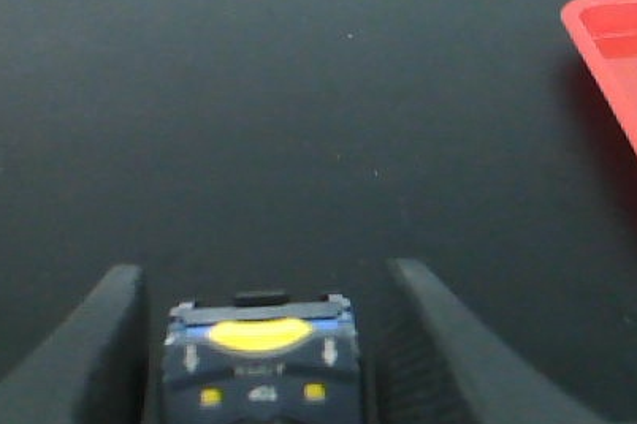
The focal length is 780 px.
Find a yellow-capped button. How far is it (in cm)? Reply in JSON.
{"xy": [278, 333], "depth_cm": 11.4}
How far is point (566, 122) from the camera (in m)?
0.586
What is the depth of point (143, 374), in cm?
11.3
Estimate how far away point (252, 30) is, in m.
0.739
